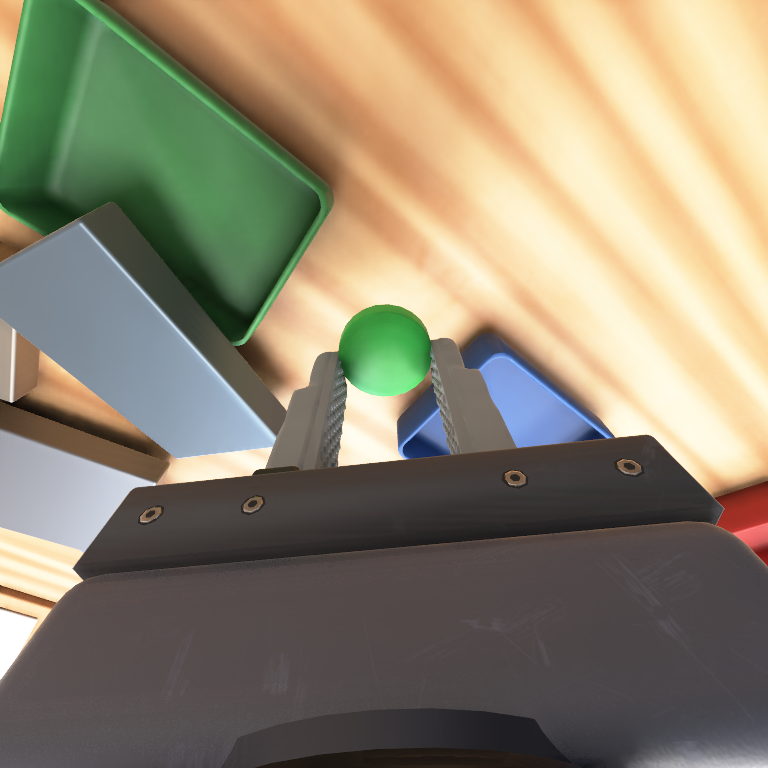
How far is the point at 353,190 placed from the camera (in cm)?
20.3

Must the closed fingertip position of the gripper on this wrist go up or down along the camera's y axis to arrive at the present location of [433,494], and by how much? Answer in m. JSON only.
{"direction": "down", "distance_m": 0.029}

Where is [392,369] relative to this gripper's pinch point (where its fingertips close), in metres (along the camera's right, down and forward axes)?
(0.002, 0.002, -0.008)

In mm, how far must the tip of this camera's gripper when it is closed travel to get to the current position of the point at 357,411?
121

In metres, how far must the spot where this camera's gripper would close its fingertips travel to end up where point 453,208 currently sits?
0.107

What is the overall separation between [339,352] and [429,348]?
37 mm

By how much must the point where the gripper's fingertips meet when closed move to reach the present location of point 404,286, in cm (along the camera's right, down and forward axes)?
(1.1, -5.2, 6.7)

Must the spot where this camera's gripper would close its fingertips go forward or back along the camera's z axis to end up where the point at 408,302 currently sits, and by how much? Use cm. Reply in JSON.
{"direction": "forward", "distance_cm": 7.2}

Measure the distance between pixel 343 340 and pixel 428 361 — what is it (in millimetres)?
36

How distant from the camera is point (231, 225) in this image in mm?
209

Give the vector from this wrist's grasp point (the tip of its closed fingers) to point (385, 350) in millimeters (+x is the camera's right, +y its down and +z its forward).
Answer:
(-1, -5, -13)

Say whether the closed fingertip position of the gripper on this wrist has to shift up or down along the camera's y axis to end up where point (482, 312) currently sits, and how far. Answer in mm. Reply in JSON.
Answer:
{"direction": "up", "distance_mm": 38}

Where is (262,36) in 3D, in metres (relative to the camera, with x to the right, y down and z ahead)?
(-0.056, -0.160, 0.170)

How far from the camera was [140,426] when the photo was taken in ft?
0.817

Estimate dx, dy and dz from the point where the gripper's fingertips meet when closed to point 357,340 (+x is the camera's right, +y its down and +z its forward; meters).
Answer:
(-0.012, -0.009, -0.015)

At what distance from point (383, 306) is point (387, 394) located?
0.038 meters

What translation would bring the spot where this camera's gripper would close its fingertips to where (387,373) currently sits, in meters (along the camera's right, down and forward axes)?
(0.000, 0.004, -0.007)

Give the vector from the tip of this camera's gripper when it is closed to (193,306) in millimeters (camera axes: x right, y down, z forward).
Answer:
(-98, -31, 25)

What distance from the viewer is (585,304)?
0.778 ft

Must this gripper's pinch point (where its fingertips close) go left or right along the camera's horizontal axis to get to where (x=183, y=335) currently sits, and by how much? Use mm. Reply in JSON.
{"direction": "left", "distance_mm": 99}
